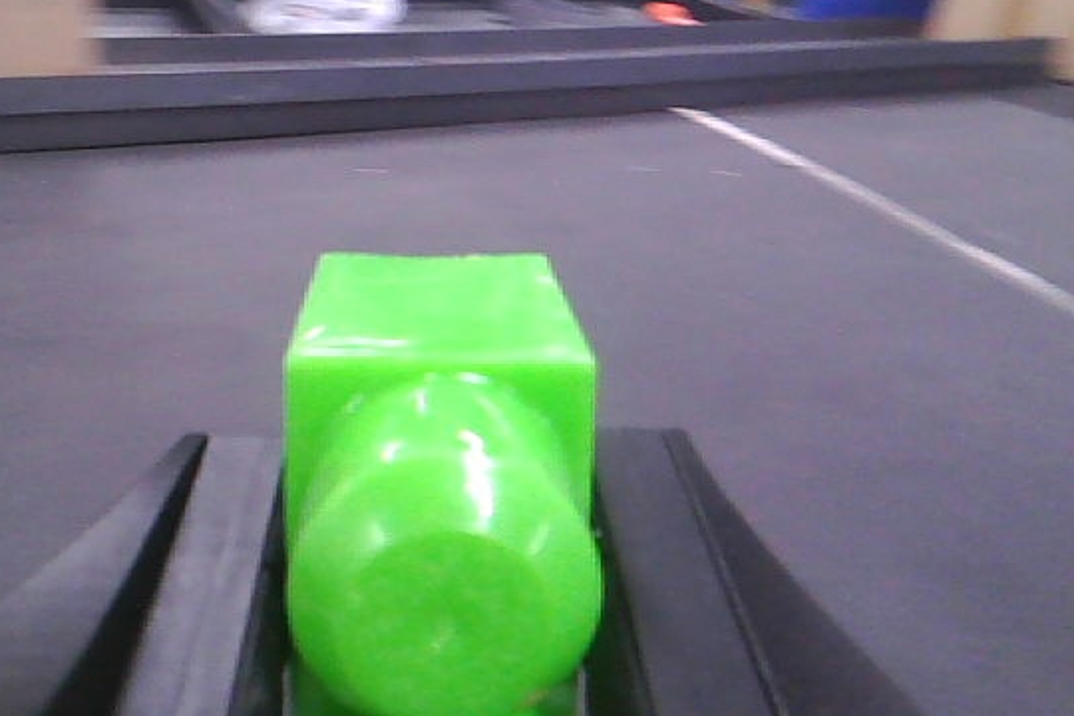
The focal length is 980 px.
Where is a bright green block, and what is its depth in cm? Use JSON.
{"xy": [446, 587], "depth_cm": 8.9}
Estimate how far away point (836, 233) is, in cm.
96.5
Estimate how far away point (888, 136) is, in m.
1.252
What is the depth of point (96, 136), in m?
1.011
